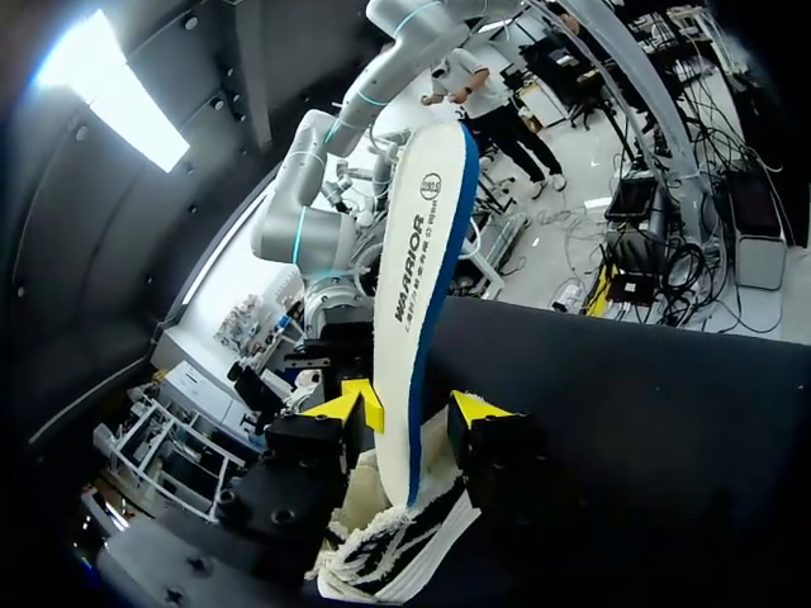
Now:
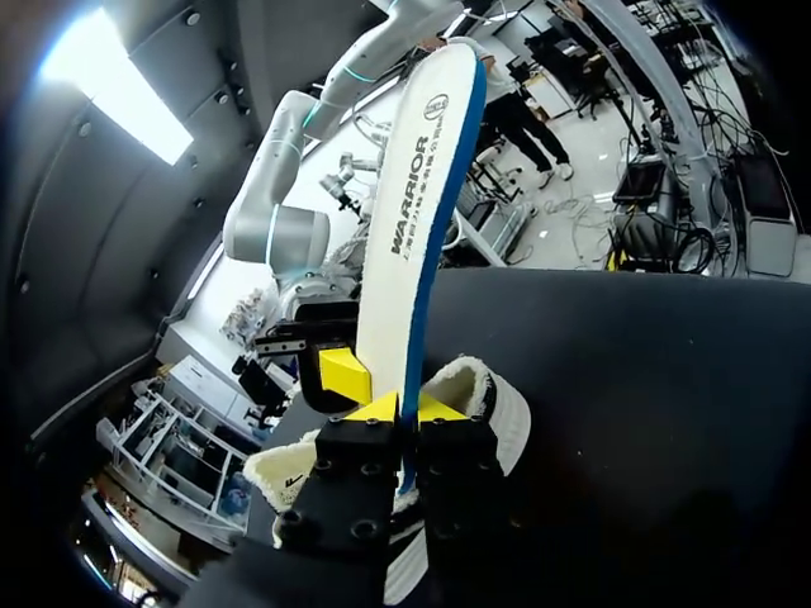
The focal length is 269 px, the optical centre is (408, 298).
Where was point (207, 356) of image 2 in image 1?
[201, 362]
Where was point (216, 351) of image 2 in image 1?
[210, 357]
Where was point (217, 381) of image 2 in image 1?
[212, 387]
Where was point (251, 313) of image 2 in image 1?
[245, 319]
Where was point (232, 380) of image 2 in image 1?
[228, 386]
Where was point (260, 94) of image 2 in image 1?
[256, 101]
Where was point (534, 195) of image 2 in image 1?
[527, 205]
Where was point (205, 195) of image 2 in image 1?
[200, 201]
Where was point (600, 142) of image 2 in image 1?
[592, 152]
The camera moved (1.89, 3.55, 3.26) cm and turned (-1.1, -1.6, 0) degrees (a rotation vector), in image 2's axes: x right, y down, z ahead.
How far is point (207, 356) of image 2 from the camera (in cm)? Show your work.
In image 1: (201, 362)
Lens distortion: too large to triangulate
Estimated depth ≈ 345.4 cm
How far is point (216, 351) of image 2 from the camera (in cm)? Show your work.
In image 1: (210, 357)
Lens distortion: too large to triangulate
Estimated depth ≈ 372.2 cm
